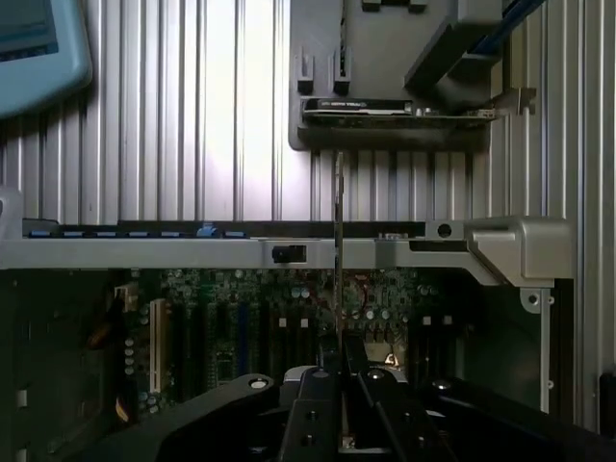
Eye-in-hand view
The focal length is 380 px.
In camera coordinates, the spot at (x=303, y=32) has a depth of 15 inches.
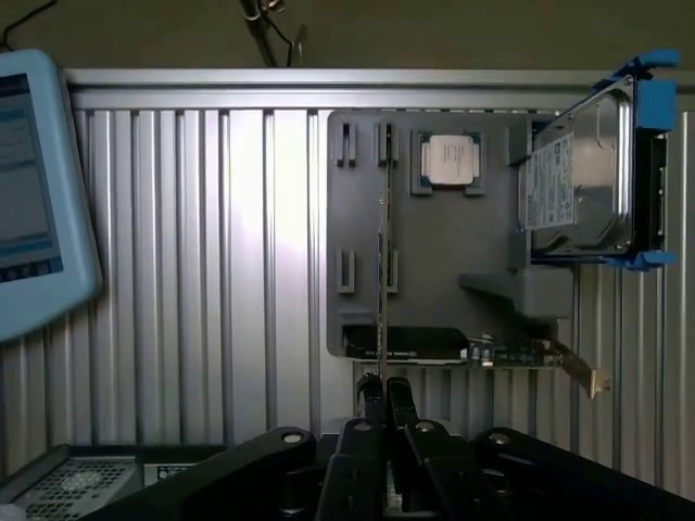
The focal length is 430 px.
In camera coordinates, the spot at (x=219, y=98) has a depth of 15 inches.
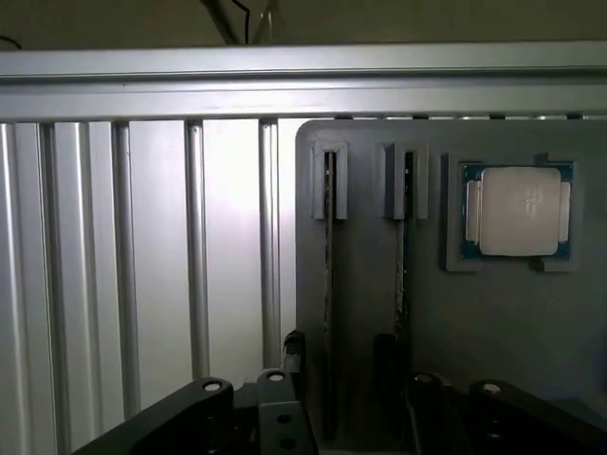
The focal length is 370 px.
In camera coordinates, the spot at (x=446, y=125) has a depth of 7 inches.
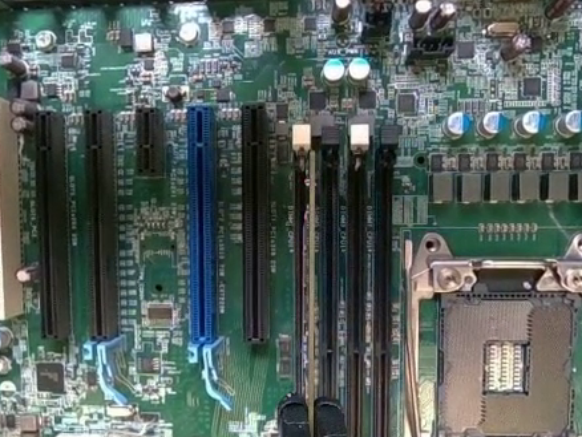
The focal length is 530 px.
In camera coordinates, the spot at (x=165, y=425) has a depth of 8 inches.
